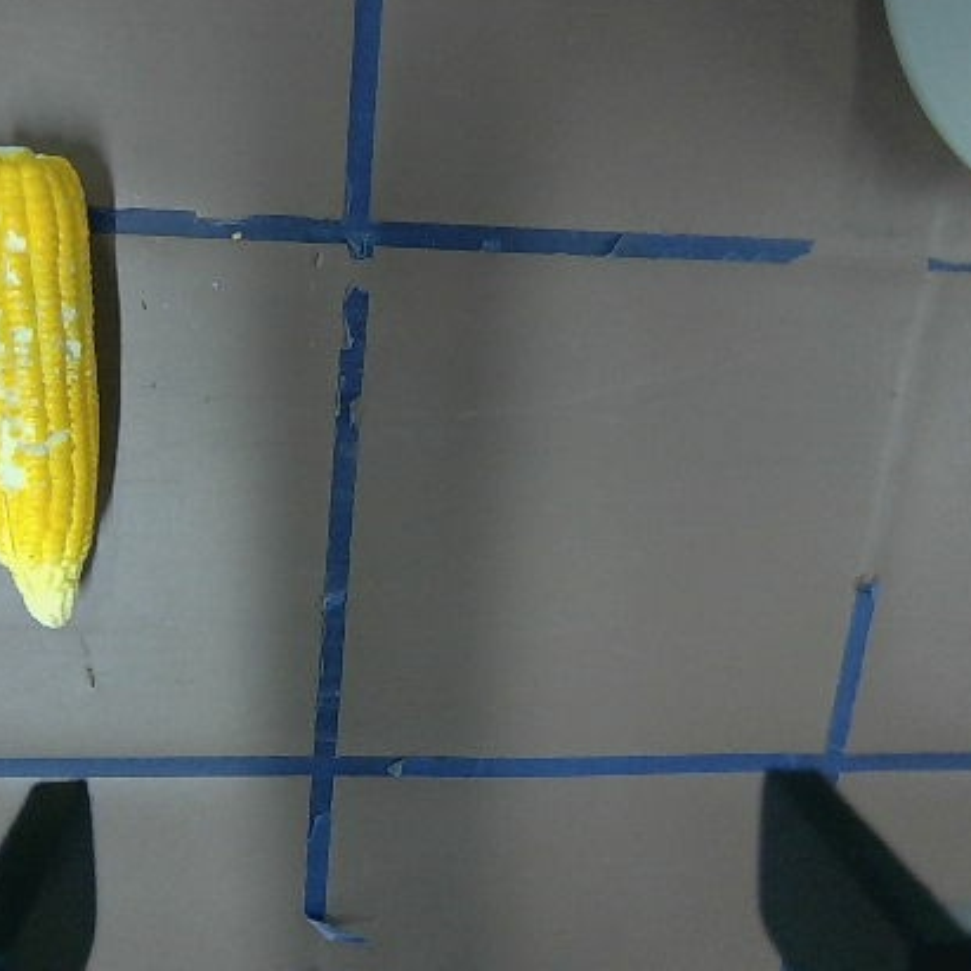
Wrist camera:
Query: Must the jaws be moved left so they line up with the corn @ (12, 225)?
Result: yes
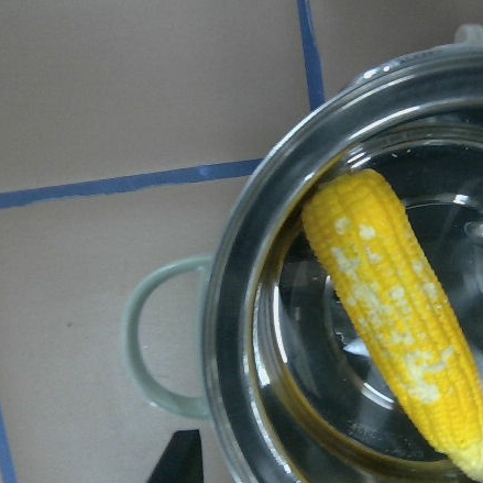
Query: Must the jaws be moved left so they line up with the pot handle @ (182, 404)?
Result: yes
